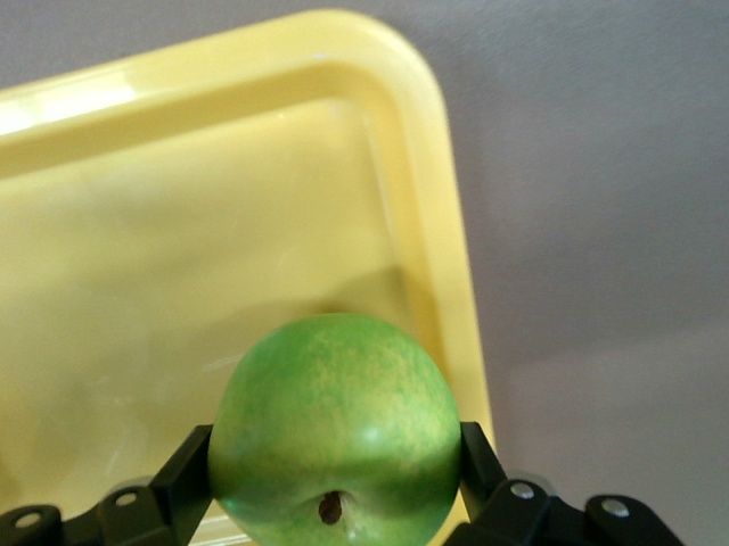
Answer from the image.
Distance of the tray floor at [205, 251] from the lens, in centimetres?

18.0

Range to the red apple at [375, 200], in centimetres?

No red apple in this image

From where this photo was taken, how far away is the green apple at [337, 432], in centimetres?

11.4

